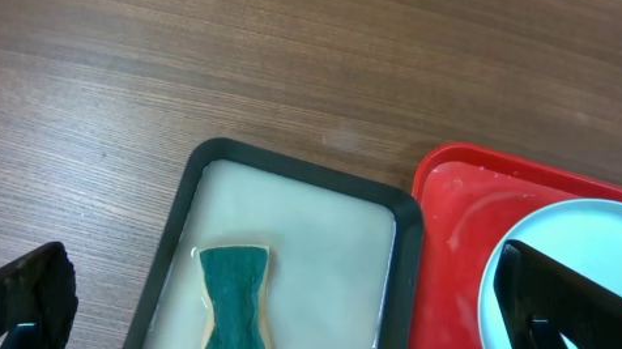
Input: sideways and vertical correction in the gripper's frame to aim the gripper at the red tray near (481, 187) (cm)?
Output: To center the red tray near (481, 187) on the tool axis, the gripper moves 17.6 cm to the right and 15.3 cm down.
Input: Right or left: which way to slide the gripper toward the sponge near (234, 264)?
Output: Compared with the jaws, the sponge near (234, 264) is off to the left.
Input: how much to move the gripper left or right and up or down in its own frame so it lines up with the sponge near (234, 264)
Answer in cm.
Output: The alignment correction needed for the sponge near (234, 264) in the gripper's frame is 3.6 cm to the left and 16.0 cm down.
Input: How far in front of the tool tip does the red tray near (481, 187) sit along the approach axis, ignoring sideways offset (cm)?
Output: Only counting the approach direction, the red tray near (481, 187) is forward of the fingertip plane by 24.1 cm.
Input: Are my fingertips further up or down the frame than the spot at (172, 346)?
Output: The fingertips are further up in the frame.
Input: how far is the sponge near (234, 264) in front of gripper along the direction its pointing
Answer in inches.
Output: In the gripper's forward direction, the gap from the tips to the sponge near (234, 264) measures 6.2 in.
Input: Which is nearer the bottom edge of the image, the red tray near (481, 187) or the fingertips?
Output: The fingertips are closer to the bottom edge than the red tray near (481, 187).
